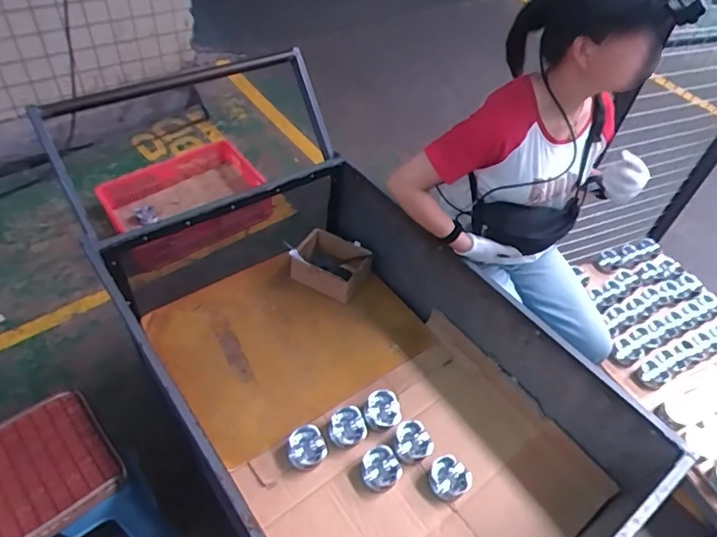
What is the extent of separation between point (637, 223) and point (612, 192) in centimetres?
90.6

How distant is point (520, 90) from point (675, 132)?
75.9 cm

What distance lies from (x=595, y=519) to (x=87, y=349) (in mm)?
1495

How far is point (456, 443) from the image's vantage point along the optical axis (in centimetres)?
120.5

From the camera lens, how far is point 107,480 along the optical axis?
3.208 ft

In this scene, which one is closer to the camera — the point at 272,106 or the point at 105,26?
the point at 105,26

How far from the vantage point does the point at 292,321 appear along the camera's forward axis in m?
1.35

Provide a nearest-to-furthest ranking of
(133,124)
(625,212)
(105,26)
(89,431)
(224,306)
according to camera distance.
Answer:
1. (89,431)
2. (224,306)
3. (625,212)
4. (105,26)
5. (133,124)

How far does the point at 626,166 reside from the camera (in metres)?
1.11

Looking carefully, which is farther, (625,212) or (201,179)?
(201,179)

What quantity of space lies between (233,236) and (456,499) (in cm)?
136.1

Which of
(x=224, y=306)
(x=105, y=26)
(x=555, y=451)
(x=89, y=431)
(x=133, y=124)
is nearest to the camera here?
(x=89, y=431)

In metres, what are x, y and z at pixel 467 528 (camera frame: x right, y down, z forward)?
(0.232, 0.557, 1.081)

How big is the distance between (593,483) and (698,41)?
1.12 m

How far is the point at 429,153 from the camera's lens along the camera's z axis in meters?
1.12

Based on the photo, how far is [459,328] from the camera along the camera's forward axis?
1343 millimetres

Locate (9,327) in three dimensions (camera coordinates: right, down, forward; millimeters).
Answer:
(-1116, 188, 1617)

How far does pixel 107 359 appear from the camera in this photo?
160.0 cm

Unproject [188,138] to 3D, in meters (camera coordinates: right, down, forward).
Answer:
(-0.764, -0.586, 2.274)

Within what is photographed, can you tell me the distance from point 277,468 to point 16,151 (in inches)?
68.30

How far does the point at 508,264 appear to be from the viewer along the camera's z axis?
1375 mm

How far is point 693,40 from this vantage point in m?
1.27

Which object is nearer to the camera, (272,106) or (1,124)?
(1,124)
